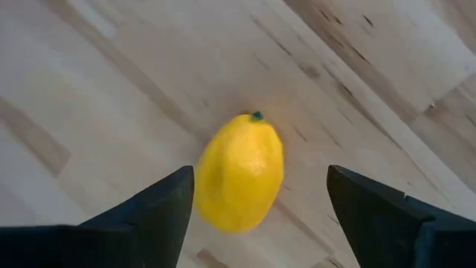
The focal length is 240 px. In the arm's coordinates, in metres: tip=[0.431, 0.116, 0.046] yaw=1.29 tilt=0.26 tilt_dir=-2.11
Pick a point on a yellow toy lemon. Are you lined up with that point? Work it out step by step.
Yellow toy lemon: pixel (239, 173)
Spot straight below the gripper: (271, 160)
Offset right in the image ≈ -0.014 m
Offset up in the image ≈ -0.005 m
Image right, in the arm's axes = (cos(yaw), sin(yaw)) = (cos(1.29), sin(1.29)) = (0.277, 0.961)
Image up, in the arm's axes = (-sin(yaw), cos(yaw)) = (-0.961, 0.277)
Move = offset right × image right + offset up × image up = -0.014 × (0.277, 0.961) + (-0.005) × (-0.961, 0.277) = (0.001, -0.015) m
New position = tip + move = (0.431, 0.116) + (0.001, -0.015) = (0.432, 0.101) m
Distance to move = √(0.001² + (-0.015)²) = 0.015 m
Lined up (within 0.02 m)? 0.015 < 0.02, so yes
